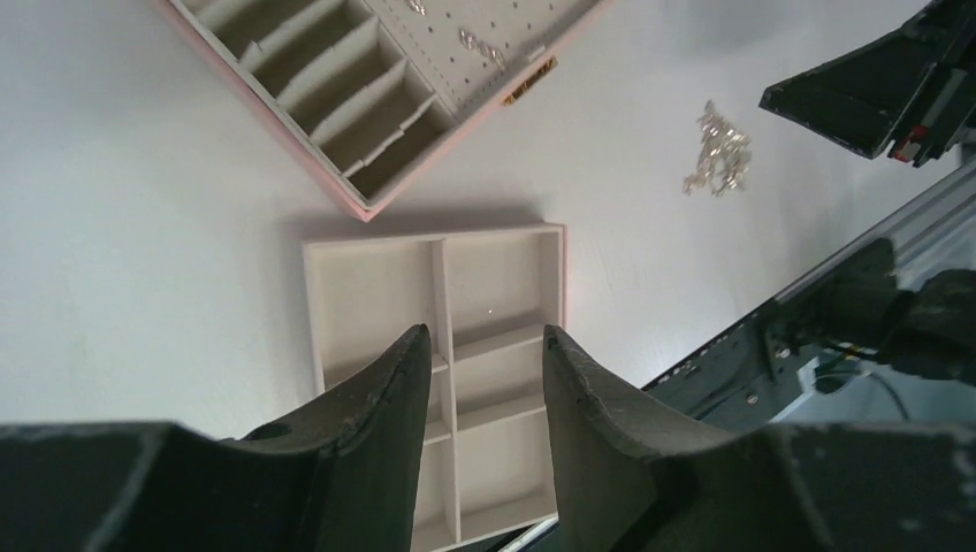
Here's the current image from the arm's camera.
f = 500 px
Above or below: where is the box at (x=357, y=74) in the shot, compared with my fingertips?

Above.

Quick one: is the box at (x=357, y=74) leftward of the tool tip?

Yes.

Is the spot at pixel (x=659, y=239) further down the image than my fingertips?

No.

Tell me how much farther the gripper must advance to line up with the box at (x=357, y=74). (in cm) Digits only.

14.4

